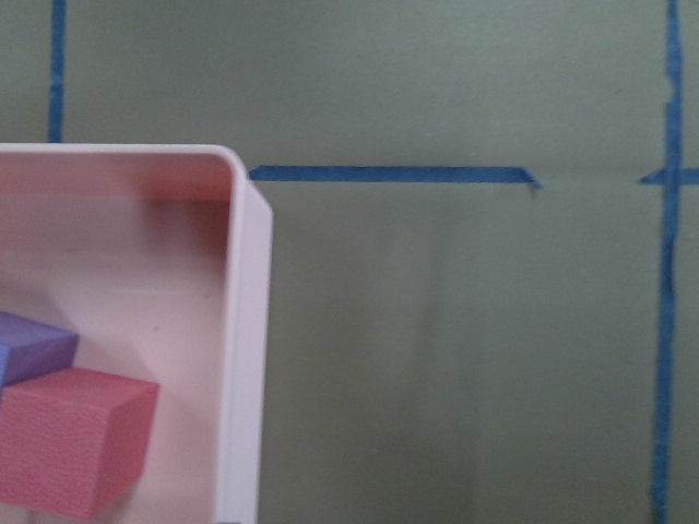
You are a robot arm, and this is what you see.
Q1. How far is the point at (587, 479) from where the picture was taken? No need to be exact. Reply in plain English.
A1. It's 0.31 metres away.

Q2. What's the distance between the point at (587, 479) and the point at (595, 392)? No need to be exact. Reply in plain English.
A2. approx 0.05 metres

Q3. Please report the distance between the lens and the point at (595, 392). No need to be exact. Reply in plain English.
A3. Maybe 0.31 metres.

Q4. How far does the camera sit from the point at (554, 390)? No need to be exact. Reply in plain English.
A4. Around 0.32 metres.

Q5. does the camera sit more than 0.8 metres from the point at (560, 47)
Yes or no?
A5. no

